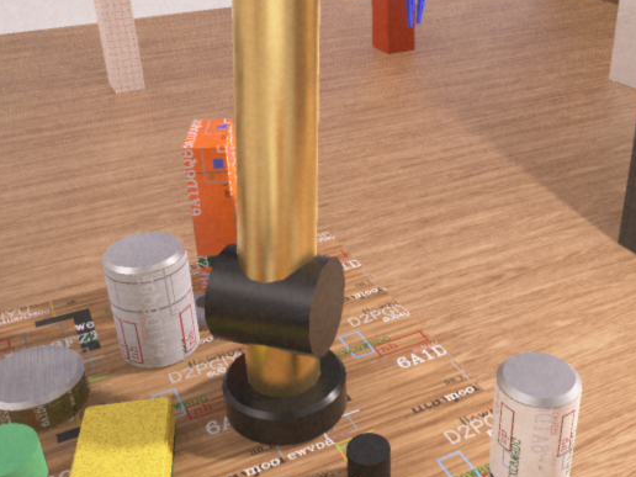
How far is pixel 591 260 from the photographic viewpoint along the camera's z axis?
1.982 meters

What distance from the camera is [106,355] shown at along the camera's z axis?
0.730 meters

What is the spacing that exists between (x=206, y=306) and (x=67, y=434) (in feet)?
0.578

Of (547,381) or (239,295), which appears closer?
(547,381)

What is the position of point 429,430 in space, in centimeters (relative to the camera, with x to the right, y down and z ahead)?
(9.2, 15.8, 61.4)

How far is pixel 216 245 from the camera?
30.20 inches

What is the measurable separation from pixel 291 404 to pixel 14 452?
0.324 m

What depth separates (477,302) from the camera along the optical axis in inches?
72.36

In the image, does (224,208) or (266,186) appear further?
(224,208)

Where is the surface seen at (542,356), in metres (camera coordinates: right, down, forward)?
(0.146, 0.077, 0.478)

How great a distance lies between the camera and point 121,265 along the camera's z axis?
2.161 ft

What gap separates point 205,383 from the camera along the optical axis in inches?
26.93

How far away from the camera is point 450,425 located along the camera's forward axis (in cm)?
61.7

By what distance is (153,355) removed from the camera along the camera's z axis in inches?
27.36

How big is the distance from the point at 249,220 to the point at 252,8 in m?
0.150

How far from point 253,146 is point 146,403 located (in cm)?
23.6

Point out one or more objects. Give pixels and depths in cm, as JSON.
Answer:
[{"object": "sponge", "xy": [121, 455], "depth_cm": 56.8}, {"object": "can", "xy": [152, 298], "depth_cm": 66.7}, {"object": "box", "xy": [211, 189], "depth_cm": 73.7}]
